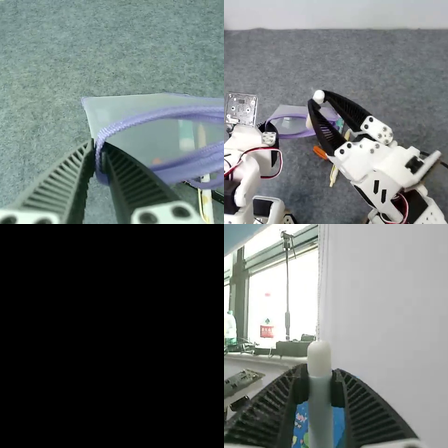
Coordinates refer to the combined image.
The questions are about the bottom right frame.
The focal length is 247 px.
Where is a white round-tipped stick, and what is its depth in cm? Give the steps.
Position in the image: (320, 412)
Endpoints: (308, 398), (330, 397)
Size in the image = sqrt((330 - 308)**2 + (398 - 397)**2) = 22 px
True size ~ 1.1 cm
Depth = focal length * true size / size in the image = 247 * 1.1 / 22 = 12.4 cm
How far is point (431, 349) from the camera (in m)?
0.498
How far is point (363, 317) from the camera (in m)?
0.627
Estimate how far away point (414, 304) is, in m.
0.536
